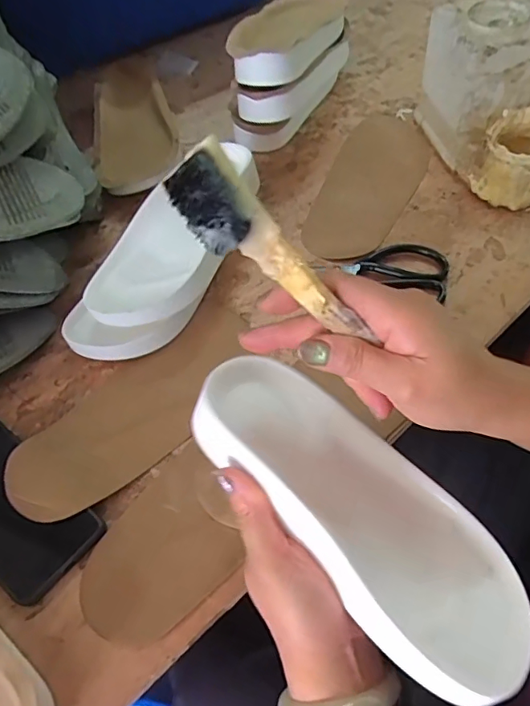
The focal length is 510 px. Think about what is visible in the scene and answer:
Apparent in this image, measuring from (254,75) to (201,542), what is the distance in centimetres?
48.5

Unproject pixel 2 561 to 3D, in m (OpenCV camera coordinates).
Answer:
(-0.194, 0.157, 0.381)

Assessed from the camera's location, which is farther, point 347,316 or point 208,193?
point 347,316

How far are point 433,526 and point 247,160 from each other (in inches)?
16.55

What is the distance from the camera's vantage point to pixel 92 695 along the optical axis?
1.059 ft

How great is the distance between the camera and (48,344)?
1.693 ft

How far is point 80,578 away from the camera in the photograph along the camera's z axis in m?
0.371

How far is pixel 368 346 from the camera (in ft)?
0.861

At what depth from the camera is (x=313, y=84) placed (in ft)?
2.122

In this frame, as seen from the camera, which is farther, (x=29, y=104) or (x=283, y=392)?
(x=29, y=104)

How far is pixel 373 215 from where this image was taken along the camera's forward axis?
0.565 metres

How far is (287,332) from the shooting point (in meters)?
0.279

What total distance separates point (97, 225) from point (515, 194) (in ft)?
1.508

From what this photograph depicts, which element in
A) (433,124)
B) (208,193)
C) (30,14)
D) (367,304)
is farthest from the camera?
(30,14)

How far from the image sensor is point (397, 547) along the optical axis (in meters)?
0.271

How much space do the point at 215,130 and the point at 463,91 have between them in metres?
0.321

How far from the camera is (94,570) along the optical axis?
37.3 centimetres

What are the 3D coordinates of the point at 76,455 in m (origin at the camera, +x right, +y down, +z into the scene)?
(-0.155, 0.088, 0.429)

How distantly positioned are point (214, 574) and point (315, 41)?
583mm

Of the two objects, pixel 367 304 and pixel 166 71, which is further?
pixel 166 71

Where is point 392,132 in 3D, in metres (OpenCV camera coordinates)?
(0.163, -0.273, 0.657)

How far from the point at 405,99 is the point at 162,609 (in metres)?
0.666

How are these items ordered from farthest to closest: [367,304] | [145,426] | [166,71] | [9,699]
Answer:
[166,71]
[145,426]
[9,699]
[367,304]
